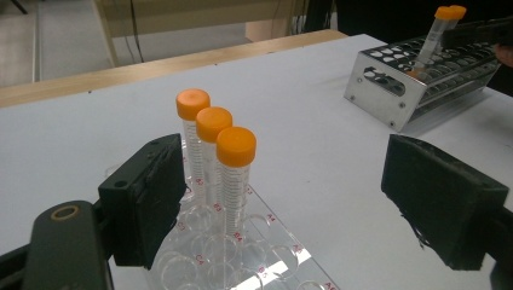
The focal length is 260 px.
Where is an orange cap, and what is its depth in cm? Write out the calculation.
Location: (236, 137)
Edge pixels: (236, 127), (236, 167)
Apparent size = 167 − 127 = 40 px
Actual size ≈ 2.1 cm
Distance = focal length × actual size ÷ apparent size = 260 × 2.1 ÷ 40 = 13.7 cm
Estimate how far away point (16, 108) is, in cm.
33.2
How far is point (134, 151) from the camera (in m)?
0.29
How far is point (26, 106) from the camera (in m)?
0.34
